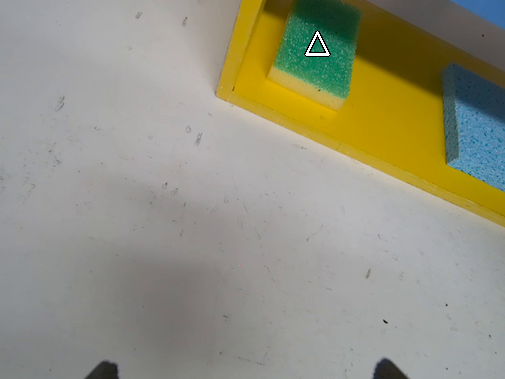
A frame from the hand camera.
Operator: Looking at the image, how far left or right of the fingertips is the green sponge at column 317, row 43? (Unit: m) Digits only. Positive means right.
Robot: +0.064
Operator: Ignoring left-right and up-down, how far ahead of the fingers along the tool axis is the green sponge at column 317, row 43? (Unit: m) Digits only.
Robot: 0.241
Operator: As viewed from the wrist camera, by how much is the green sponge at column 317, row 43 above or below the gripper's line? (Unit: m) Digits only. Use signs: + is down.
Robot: -0.067
